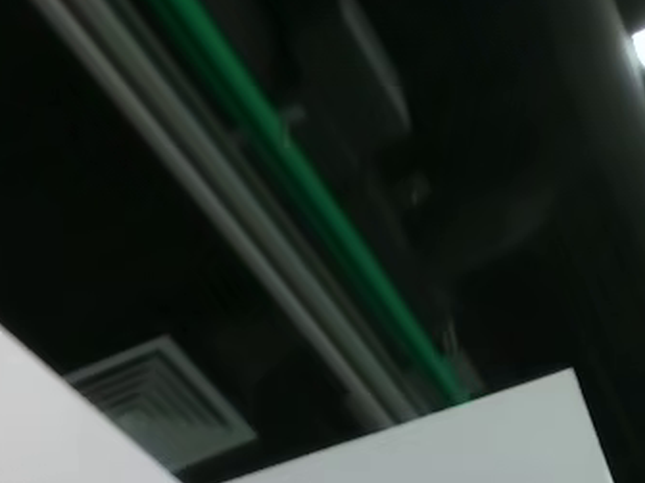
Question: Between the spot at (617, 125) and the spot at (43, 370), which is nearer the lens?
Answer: the spot at (43, 370)

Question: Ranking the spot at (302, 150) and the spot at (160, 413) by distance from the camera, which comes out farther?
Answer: the spot at (160, 413)

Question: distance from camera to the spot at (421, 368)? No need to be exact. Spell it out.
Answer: three hundred fifteen centimetres

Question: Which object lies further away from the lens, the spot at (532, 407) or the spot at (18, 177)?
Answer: the spot at (18, 177)

